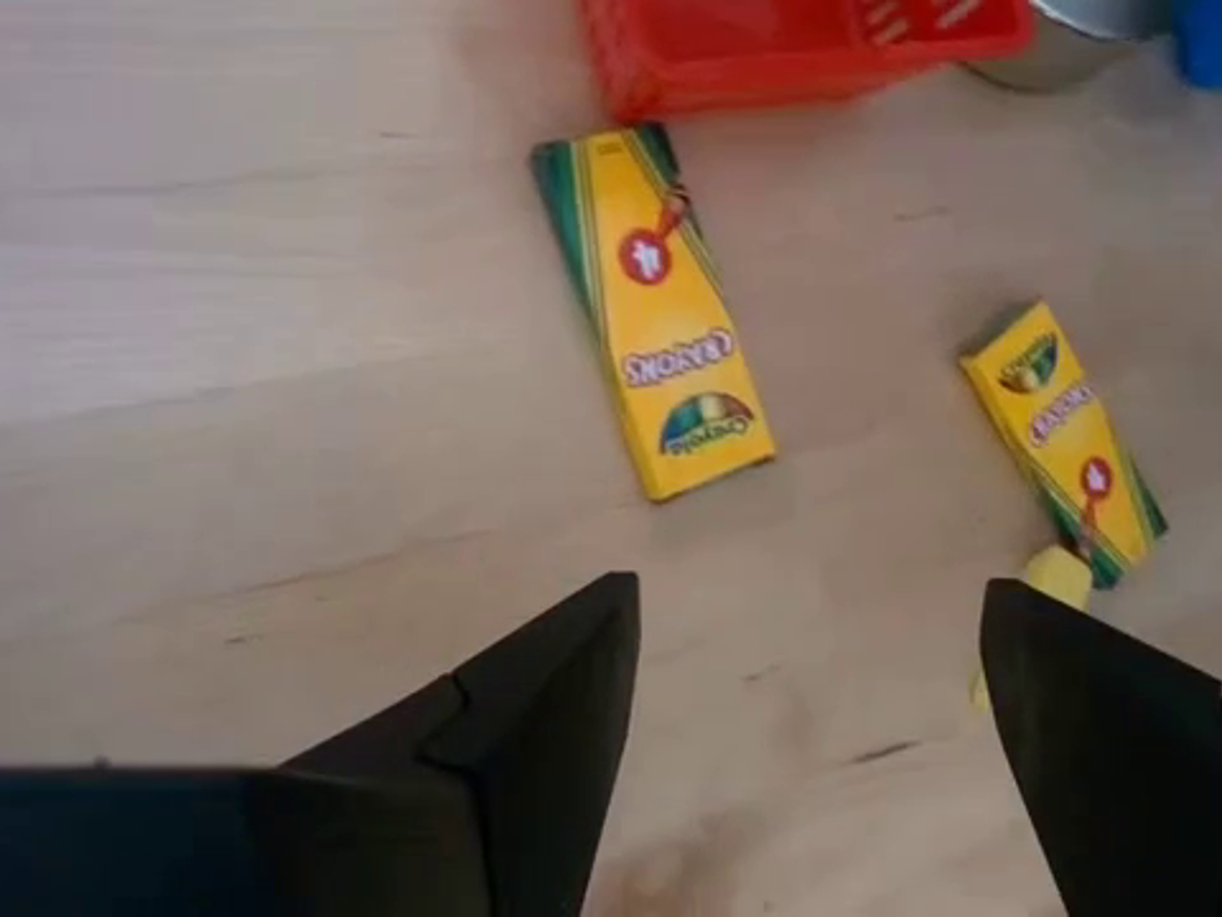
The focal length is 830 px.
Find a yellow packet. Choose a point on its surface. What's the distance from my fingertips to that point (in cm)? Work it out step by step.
Where the fingertips would meet: pixel (807, 611), depth: about 11.0 cm
Yellow packet: pixel (1024, 370), depth: about 27.3 cm
Ahead = object depth - fingertip depth = 27.3 - 11.0 = 16.3 cm
Right of the fingertips: about 8.7 cm
Down from the fingertips: about -5.1 cm
Straight-line distance = sqrt(ahead^2 + right^2 + down^2) = sqrt(16.3^2 + 8.7^2 + (-5.1)^2) = 19.2 cm
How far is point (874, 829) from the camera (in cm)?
25.8
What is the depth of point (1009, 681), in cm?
9.6
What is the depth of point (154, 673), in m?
0.184
